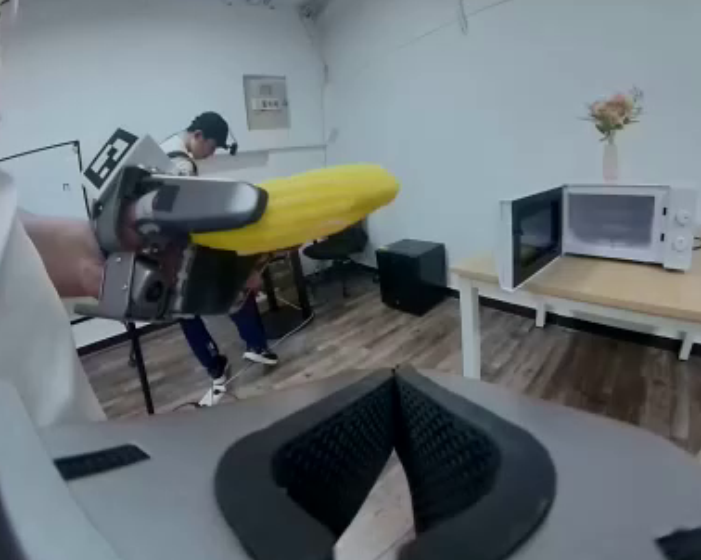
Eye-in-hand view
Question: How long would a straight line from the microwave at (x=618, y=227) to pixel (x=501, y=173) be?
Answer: 0.99 m.

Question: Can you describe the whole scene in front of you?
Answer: You are in a room with pale walls and a wood-look floor, where a microwave with a vase of flowers on top sits on a light wooden table. On the left, another gripper is holding a yellow object shaped like an ear of corn. A person in a dark cap stands in the background near a black box-like object on the floor.

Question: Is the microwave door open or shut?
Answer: The microwave door is open.

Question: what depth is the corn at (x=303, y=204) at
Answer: 0.17 m.

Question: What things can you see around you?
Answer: You can see a gripper holding yellow corn, a white microwave, a vase of flowers, a wooden table, a black box-like object and a person in a cap.

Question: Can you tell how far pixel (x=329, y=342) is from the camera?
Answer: 1.95 m.

